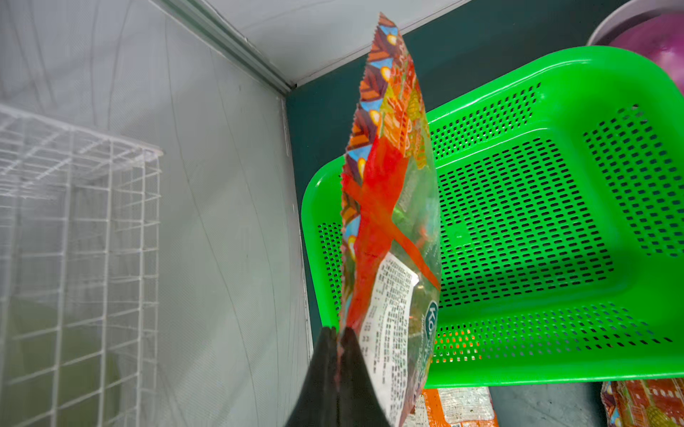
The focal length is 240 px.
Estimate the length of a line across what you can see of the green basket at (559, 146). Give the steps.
Real size ≈ 29.1 cm
Edges: (555, 53), (555, 381)
Size in the image = 381 − 53 = 328 px
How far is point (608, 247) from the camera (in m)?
0.267
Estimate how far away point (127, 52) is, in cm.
27.8
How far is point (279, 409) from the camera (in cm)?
38.8
